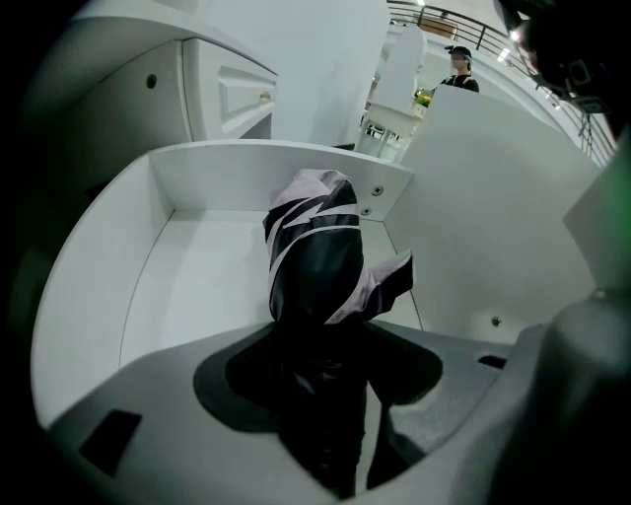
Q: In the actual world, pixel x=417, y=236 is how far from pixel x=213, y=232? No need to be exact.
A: around 10 in
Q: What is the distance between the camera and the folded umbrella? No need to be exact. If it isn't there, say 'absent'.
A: around 4 in
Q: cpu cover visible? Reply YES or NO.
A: NO
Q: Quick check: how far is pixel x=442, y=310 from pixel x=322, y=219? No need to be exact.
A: around 6 in
